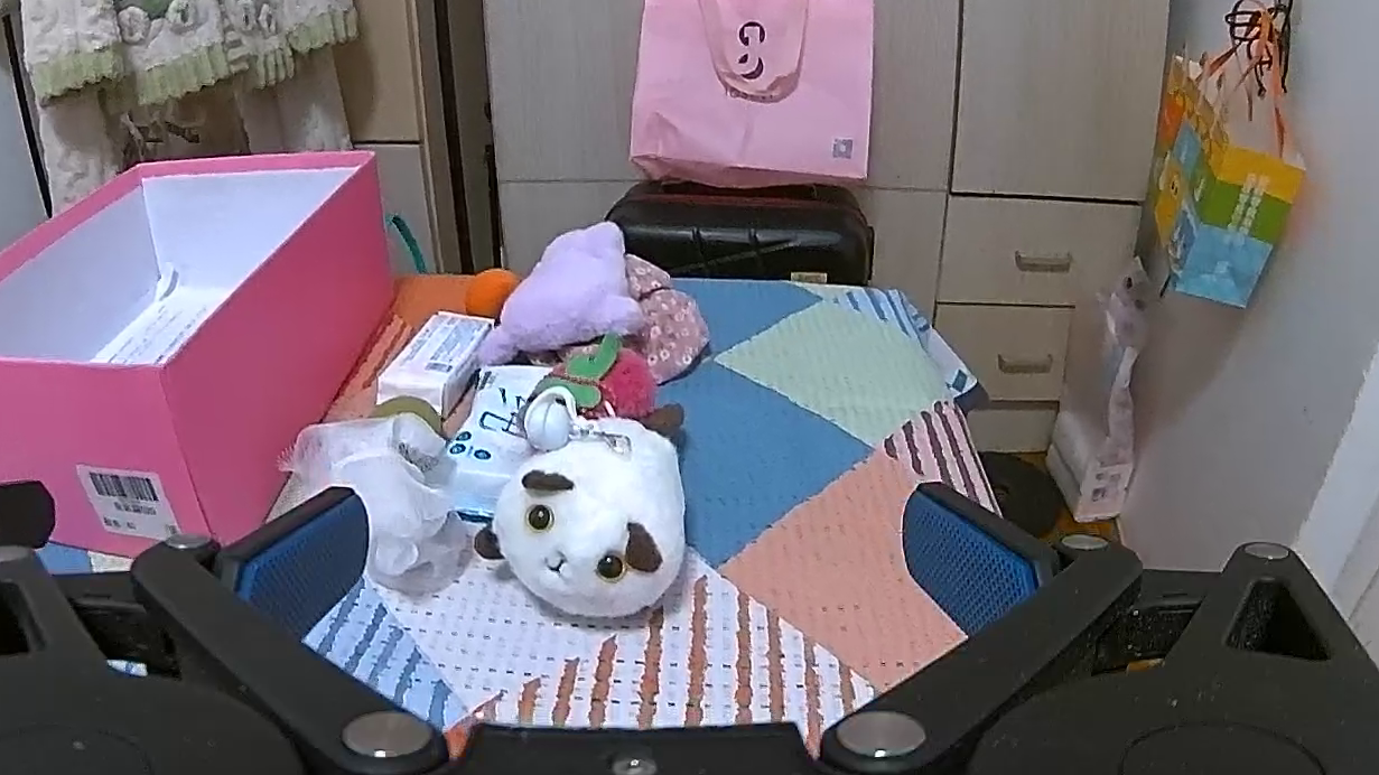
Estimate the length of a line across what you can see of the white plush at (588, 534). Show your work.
Physical size ~ 7.9 cm
Edge pixels: (540, 599), (663, 435)
Apparent size = sqrt((663 - 540)**2 + (599 - 435)**2) = 205 px
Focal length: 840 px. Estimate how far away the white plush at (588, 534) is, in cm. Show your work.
Distance from the camera = focal length * physical size / apparent size = 840 * 7.9 / 205 = 32.4 cm
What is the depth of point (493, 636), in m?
0.308
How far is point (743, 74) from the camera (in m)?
1.049
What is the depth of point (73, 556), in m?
0.330
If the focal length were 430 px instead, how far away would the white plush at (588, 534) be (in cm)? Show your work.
Distance from the camera = focal length * physical size / apparent size = 430 * 7.9 / 205 = 16.6 cm
